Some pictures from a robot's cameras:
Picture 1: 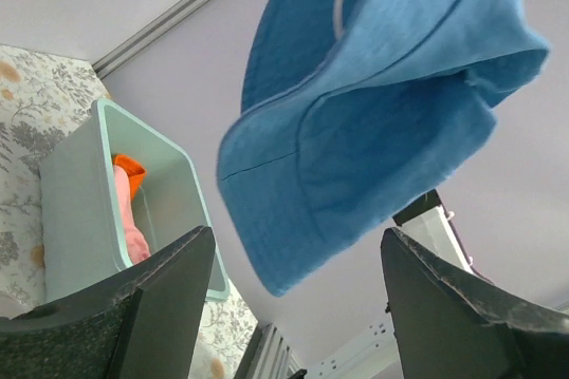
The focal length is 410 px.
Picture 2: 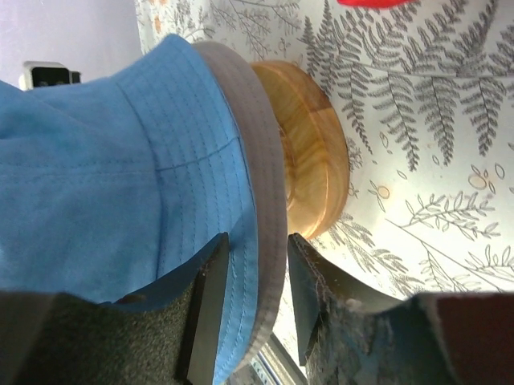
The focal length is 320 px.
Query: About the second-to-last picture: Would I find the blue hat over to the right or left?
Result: right
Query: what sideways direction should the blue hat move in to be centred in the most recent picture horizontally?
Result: right
